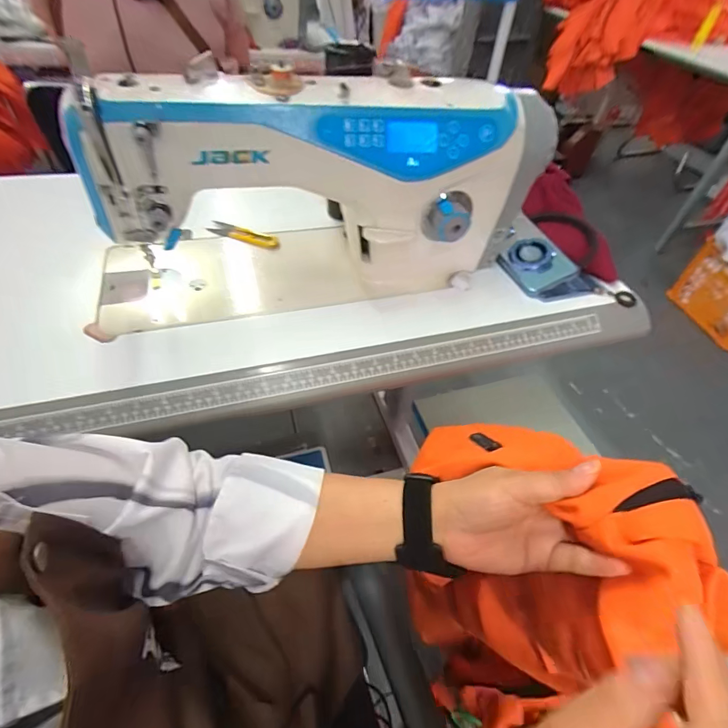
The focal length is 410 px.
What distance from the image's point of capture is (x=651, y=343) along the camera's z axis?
1.521 metres

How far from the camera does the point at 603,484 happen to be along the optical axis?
27.4 cm

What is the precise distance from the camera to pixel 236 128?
1.270ft

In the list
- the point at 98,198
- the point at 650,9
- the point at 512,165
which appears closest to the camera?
the point at 98,198

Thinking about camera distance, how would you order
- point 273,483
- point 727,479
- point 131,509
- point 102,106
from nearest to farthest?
point 131,509
point 273,483
point 102,106
point 727,479

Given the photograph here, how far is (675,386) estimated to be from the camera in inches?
58.40

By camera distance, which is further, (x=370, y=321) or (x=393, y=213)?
(x=370, y=321)

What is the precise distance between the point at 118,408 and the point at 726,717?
473 mm

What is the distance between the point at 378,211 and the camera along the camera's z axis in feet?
1.539

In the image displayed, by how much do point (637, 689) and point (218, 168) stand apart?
1.602 ft

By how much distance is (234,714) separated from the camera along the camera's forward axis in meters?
0.376

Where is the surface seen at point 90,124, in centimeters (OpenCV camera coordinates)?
(-23.7, -20.8, 35.5)

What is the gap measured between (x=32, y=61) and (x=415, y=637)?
1933 millimetres

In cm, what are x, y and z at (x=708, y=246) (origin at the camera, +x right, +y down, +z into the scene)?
(142.0, -48.4, 168.9)

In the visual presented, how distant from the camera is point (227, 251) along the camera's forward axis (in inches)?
23.64

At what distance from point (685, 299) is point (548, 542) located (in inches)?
80.33

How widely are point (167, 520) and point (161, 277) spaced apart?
370mm

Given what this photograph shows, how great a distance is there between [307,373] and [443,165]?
272 mm

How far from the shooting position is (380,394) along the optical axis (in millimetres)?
1278

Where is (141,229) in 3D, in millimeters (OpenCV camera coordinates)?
(-242, -147, 447)

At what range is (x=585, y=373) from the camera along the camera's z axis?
5.114 feet

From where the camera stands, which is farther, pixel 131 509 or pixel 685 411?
pixel 685 411

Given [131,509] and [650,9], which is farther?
[650,9]
